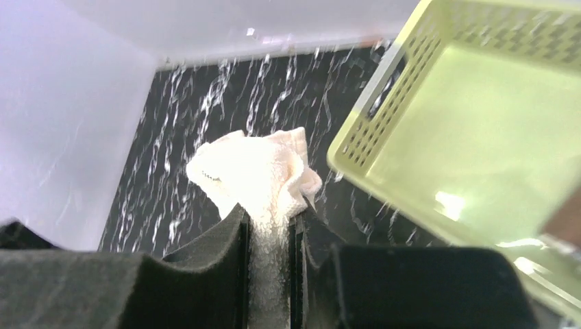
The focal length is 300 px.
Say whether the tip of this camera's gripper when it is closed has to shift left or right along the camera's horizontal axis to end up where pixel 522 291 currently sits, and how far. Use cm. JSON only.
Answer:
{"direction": "right", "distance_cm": 3.3}

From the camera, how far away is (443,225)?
0.312 meters

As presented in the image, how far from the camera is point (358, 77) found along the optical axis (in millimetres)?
421

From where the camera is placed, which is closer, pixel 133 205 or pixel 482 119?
pixel 482 119

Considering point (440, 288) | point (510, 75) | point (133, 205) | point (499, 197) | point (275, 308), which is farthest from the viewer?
point (133, 205)

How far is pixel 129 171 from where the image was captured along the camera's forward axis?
0.703m

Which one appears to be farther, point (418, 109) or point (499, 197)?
point (418, 109)

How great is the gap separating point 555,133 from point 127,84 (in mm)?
812

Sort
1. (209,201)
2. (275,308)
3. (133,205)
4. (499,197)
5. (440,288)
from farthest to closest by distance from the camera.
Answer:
(133,205), (209,201), (499,197), (275,308), (440,288)

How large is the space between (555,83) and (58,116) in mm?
829

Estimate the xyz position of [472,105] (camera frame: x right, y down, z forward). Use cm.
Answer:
(20.1, -6.9, 32.6)

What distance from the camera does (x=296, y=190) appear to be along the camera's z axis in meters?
0.120

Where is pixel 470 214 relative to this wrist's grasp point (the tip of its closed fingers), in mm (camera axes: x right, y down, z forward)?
(192, 31, 152)

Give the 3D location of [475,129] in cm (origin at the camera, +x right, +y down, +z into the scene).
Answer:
(20.0, -4.1, 31.9)

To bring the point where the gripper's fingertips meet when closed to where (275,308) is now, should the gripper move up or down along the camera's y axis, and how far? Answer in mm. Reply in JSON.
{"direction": "down", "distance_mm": 32}

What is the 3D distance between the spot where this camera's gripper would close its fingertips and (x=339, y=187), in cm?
25.5

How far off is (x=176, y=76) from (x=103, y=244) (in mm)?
428

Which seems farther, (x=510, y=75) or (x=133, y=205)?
(x=133, y=205)

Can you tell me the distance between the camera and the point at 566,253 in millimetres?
229

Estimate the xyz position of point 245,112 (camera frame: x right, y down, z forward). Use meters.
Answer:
(-0.081, -0.098, 0.532)

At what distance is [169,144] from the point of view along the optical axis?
0.637 metres

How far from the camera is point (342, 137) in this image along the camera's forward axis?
12.28 inches

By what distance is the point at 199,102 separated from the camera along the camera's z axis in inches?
24.34

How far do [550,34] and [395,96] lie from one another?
5.50 inches

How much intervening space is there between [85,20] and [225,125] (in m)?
0.416

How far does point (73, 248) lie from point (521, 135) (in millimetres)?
862

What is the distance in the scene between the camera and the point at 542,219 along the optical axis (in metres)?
0.268
